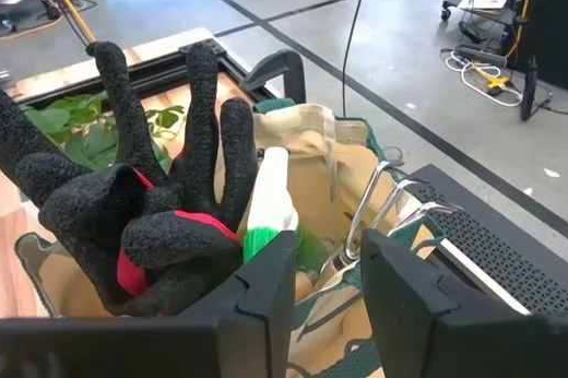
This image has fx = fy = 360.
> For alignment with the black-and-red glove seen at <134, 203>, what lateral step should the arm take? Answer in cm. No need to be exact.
left 7 cm
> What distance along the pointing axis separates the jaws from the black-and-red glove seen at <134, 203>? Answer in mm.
26 mm
